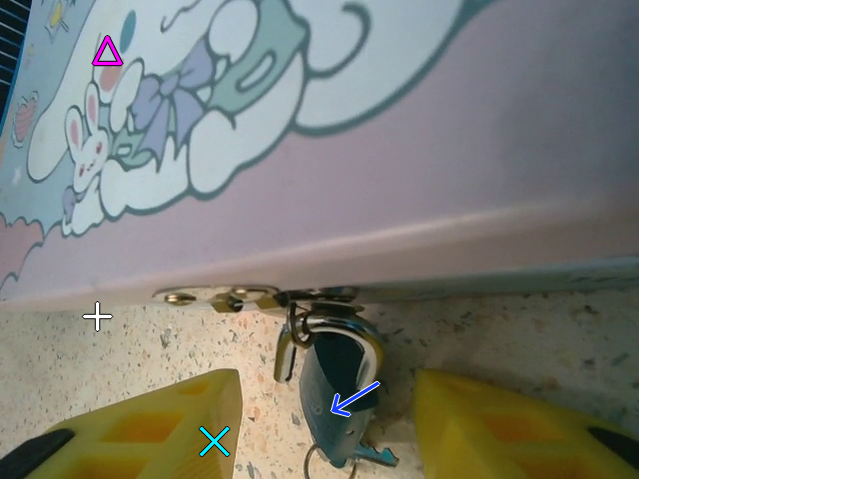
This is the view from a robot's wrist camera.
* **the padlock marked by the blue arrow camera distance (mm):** 88
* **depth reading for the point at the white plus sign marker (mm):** 221
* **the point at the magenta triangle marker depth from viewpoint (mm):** 71
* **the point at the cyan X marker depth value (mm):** 75
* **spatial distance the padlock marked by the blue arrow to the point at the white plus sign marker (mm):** 186
